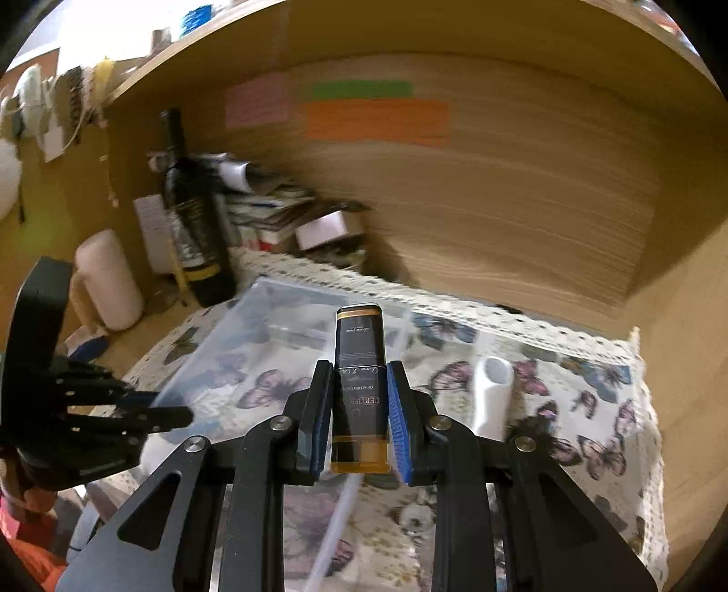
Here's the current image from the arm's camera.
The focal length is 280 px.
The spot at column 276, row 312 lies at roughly 11.9 inches from the camera.
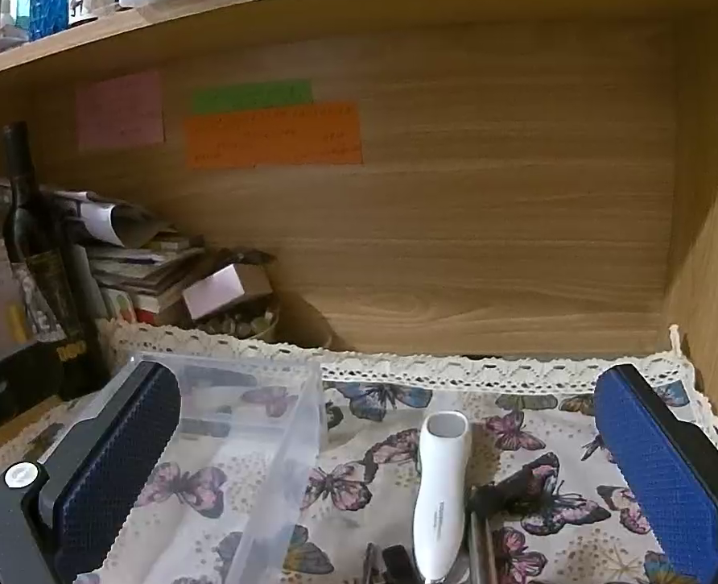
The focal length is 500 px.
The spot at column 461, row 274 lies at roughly 19.8 inches from the camera.
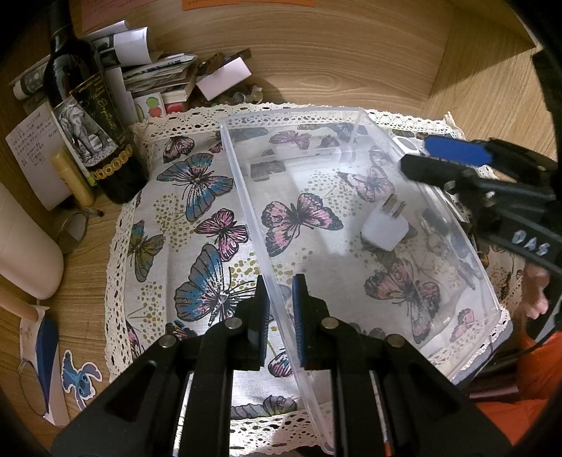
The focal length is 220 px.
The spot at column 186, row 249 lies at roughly 7.3 inches from the camera.
